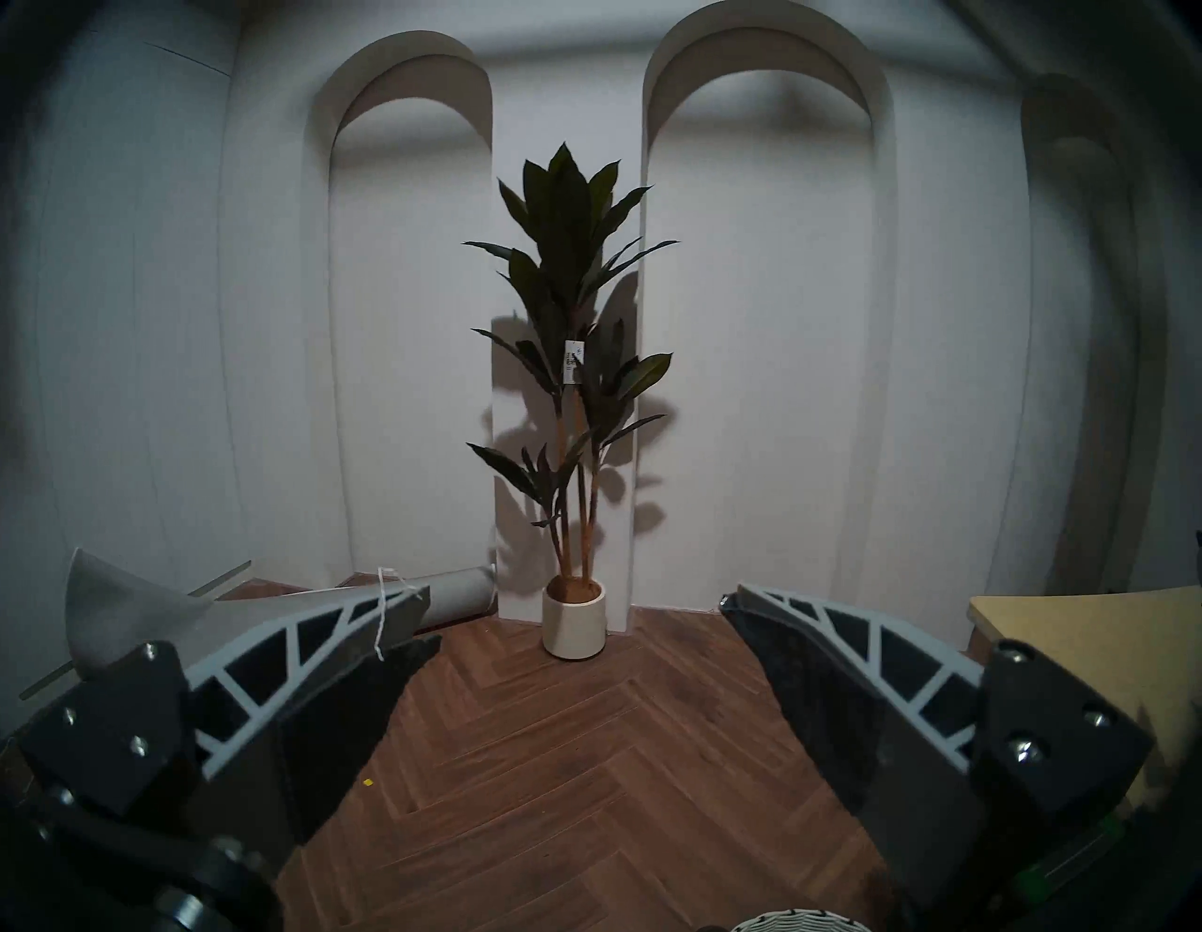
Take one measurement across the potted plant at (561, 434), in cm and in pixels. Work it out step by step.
Actual span ≈ 145.5 cm
Opposite edges: (551, 653), (575, 163)
Apparent span = √((575 - 551)² + (653 - 163)²) = 491 px
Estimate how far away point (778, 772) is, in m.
1.038
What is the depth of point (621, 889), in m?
0.760
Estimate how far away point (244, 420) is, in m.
1.766
